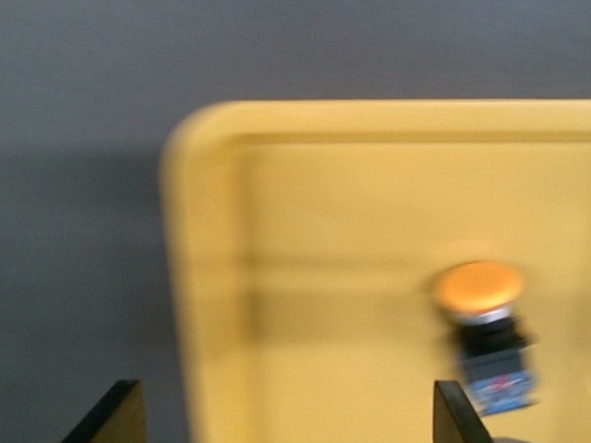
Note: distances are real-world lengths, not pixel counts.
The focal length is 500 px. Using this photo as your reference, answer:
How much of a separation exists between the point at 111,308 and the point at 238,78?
0.16 meters

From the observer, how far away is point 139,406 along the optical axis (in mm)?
151

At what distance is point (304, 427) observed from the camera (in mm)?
309

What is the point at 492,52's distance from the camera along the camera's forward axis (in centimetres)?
23.4

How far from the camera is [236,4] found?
238 millimetres

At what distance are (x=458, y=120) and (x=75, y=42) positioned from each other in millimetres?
191

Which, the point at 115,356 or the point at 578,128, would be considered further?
the point at 115,356

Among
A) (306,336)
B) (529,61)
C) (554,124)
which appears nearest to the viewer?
(554,124)

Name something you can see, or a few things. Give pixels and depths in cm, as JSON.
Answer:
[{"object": "yellow-capped button", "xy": [480, 298], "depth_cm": 23.9}, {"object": "yellow tray", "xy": [321, 247], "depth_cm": 27.0}]

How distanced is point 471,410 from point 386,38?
0.18m

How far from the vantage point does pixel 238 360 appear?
0.939 feet

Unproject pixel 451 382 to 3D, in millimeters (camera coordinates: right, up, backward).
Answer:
(45, -47, -142)

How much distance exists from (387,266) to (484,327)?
0.06 m

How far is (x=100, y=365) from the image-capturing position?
0.31 m

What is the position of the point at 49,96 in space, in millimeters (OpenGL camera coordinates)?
(-129, 65, -261)

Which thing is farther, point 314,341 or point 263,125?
point 314,341

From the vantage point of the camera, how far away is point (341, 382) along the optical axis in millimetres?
296

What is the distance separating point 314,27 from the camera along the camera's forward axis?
0.781 feet
